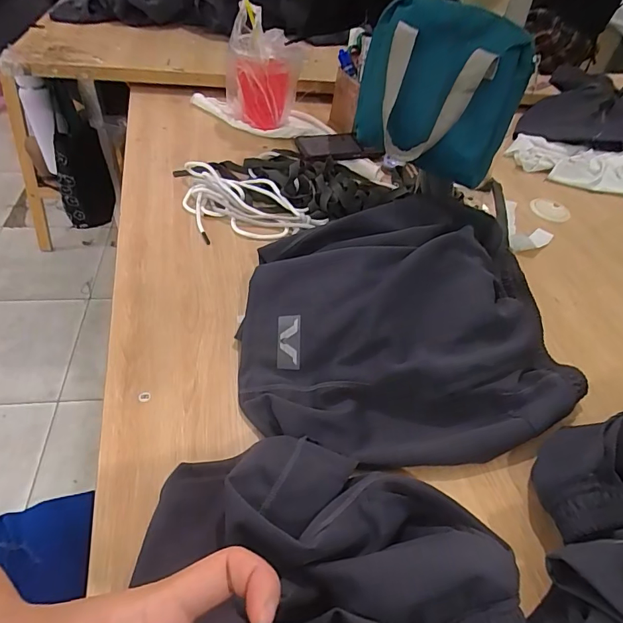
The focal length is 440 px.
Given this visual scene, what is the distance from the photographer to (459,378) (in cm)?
43.5

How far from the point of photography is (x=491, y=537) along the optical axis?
338 millimetres

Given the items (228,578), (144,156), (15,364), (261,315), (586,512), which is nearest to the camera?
(228,578)

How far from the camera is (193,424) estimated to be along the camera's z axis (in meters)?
0.430

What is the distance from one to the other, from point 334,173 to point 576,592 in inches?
23.40

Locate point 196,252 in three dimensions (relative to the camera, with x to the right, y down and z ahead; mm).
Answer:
(-158, -81, 599)

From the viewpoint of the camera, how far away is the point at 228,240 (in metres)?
0.621

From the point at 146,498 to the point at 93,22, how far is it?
1116 mm

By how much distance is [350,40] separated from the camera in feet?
2.730

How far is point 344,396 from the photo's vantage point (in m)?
0.444

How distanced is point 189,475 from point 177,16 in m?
1.094

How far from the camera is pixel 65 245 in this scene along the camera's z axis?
168.8cm

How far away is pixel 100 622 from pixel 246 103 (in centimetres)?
83.2

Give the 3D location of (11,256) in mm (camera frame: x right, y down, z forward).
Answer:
(-1104, -201, 1603)

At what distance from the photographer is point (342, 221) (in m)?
0.504

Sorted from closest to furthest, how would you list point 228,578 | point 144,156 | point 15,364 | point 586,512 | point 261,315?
point 228,578, point 586,512, point 261,315, point 144,156, point 15,364

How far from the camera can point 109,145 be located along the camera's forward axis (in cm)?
124.7

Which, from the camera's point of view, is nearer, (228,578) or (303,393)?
(228,578)

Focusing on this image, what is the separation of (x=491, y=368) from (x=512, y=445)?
7.7 cm

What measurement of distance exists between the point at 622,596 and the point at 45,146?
142.5 centimetres

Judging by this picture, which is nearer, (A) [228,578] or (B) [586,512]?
(A) [228,578]

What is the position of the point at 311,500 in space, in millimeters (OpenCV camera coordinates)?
(0, 152, 350)

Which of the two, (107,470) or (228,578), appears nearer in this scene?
(228,578)
